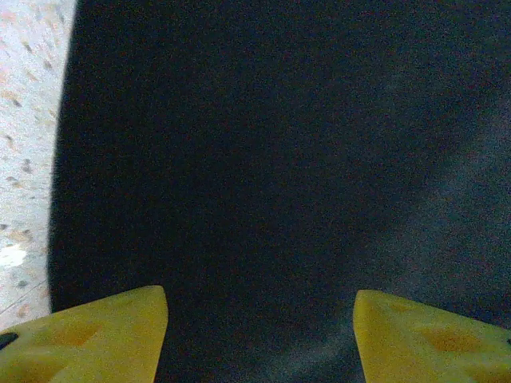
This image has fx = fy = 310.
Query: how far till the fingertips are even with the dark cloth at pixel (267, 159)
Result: about 4 centimetres
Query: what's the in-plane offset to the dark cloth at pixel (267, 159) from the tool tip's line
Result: right: 0 centimetres, up: 3 centimetres
